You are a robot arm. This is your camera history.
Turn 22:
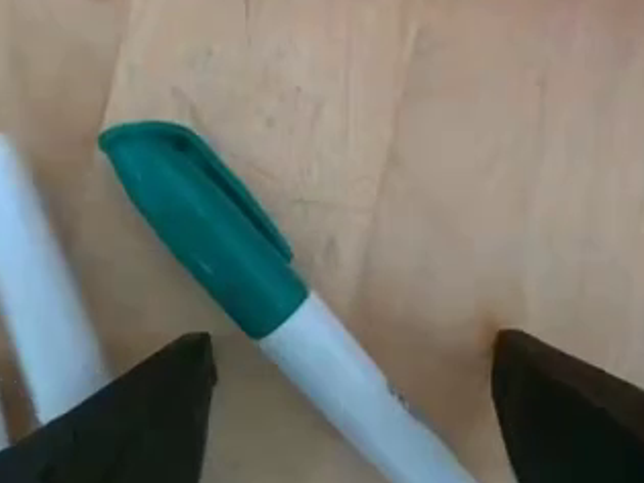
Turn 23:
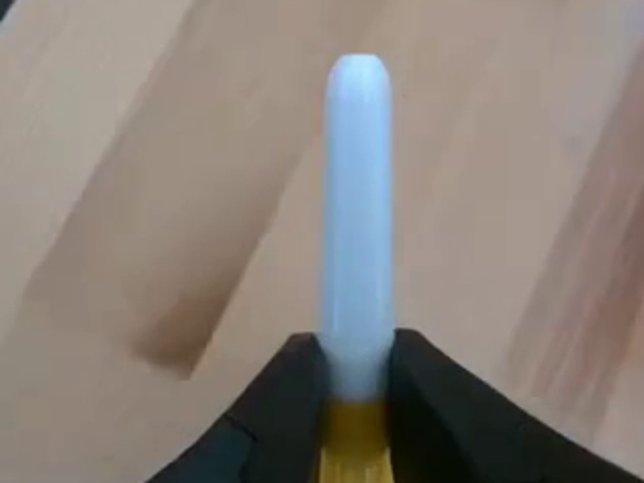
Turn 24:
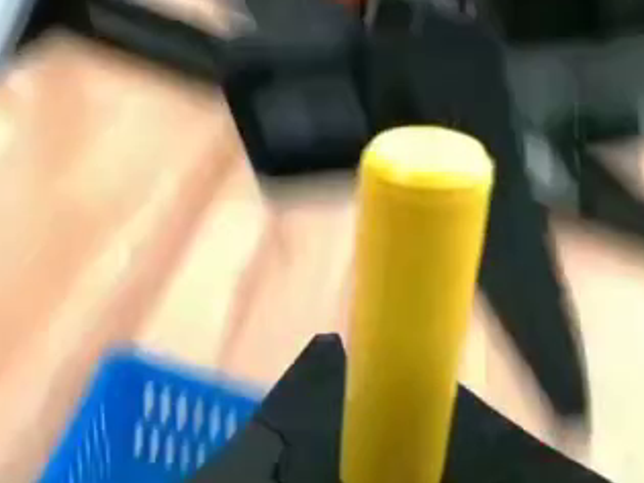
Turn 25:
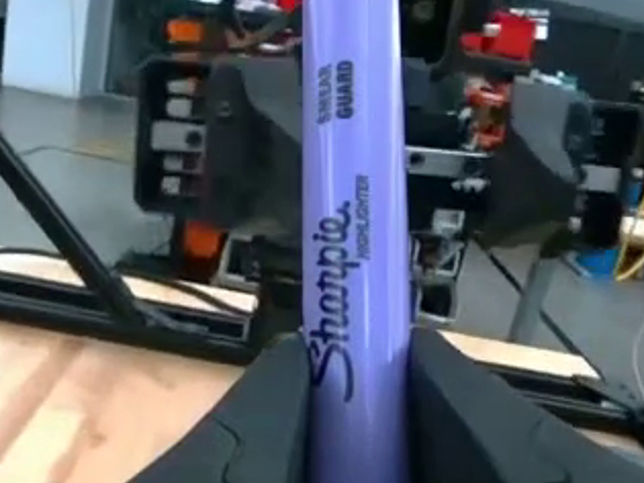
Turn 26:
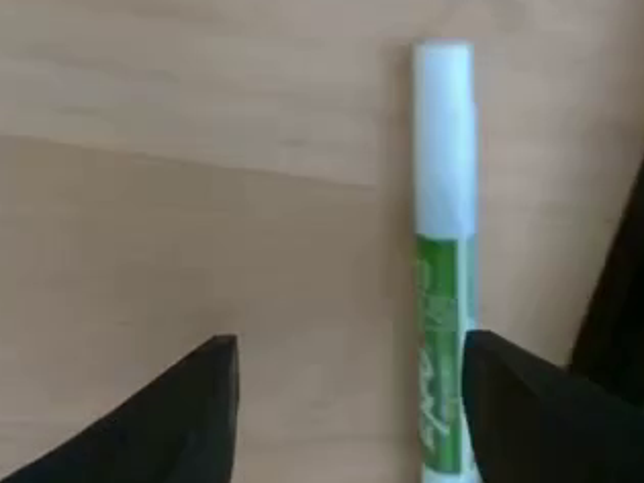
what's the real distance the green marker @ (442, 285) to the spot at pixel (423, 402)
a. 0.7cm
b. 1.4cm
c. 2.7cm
c
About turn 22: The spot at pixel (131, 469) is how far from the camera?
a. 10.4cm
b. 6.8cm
b
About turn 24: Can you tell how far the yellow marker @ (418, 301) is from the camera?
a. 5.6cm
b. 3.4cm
a
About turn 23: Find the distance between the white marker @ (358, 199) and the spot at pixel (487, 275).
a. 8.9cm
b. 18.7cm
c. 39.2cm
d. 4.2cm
a
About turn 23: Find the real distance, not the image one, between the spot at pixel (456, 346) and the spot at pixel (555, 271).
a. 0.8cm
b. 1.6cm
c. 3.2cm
c
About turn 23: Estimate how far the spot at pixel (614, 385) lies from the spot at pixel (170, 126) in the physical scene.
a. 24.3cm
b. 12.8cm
b
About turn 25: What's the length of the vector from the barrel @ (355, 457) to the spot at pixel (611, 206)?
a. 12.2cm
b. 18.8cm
b
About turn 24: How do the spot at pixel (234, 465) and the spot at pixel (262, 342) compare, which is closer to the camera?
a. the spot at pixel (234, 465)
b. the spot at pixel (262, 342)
a
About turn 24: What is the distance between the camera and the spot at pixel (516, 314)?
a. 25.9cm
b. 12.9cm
b
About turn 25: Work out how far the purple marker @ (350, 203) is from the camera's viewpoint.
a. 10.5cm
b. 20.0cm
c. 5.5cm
a
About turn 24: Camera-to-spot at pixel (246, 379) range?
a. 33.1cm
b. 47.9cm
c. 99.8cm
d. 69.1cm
a
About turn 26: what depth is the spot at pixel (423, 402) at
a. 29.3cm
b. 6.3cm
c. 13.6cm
c
